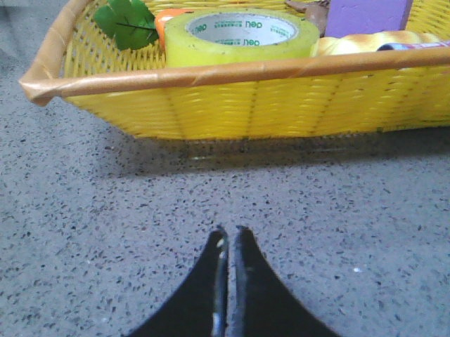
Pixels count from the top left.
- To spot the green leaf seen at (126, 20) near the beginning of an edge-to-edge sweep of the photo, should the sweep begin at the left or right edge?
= left
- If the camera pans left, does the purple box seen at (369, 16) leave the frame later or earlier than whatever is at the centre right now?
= earlier
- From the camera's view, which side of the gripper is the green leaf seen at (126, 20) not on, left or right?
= right
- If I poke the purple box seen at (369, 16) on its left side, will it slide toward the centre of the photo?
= no
